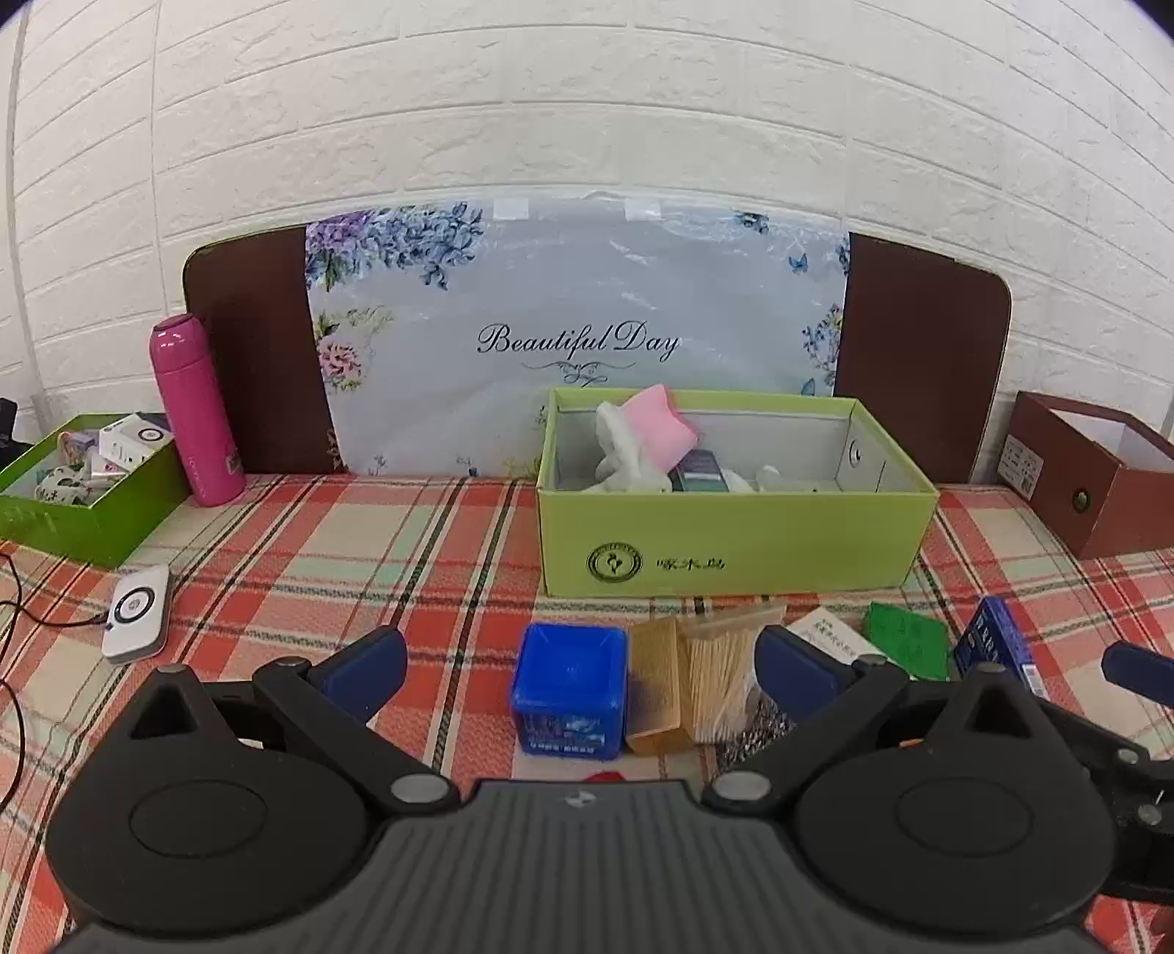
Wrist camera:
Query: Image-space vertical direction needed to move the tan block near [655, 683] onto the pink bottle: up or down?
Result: up
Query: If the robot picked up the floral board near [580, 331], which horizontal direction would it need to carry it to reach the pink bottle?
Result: left
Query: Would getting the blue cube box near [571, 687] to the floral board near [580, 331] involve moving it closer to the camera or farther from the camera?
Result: farther
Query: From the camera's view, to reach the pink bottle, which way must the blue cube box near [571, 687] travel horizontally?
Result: left
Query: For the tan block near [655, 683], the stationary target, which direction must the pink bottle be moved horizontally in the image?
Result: right
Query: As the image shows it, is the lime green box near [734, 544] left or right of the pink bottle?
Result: right
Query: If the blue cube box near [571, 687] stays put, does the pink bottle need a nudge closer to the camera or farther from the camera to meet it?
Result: closer
